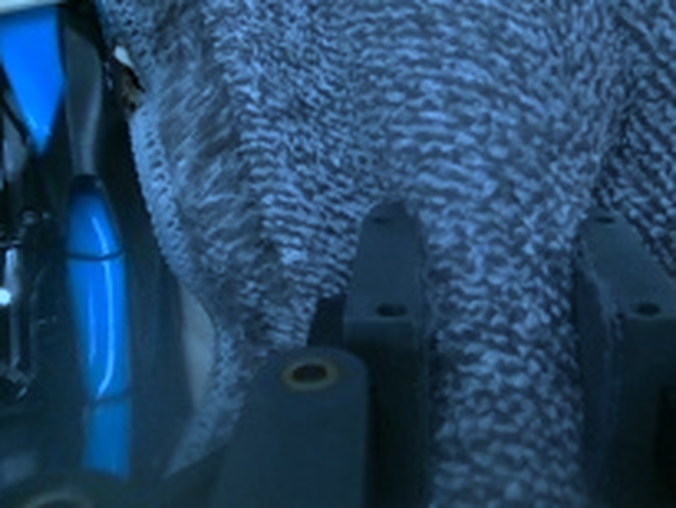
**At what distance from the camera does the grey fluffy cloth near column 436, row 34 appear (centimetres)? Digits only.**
9.3

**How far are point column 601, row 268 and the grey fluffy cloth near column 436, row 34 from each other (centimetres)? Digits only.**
3.8

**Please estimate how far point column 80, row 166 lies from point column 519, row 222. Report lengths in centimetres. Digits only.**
7.9

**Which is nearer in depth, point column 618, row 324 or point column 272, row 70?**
point column 618, row 324

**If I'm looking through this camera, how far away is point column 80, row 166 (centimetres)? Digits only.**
12.9

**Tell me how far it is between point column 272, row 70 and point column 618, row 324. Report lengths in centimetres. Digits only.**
5.8

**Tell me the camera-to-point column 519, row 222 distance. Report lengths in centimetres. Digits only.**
8.7

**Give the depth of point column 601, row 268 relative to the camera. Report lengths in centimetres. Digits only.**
7.9

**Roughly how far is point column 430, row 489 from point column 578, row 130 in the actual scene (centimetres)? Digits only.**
4.8

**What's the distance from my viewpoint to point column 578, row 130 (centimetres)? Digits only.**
9.0

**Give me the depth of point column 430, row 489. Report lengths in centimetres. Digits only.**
7.9

